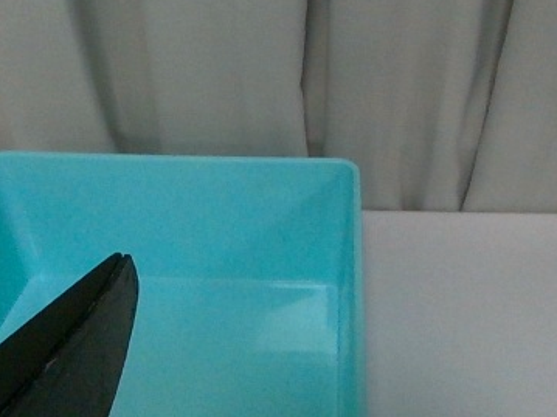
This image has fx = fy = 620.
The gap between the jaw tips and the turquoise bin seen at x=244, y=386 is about 30.4 cm.
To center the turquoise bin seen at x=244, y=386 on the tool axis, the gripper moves 5.4 cm to the left and 25.0 cm down.
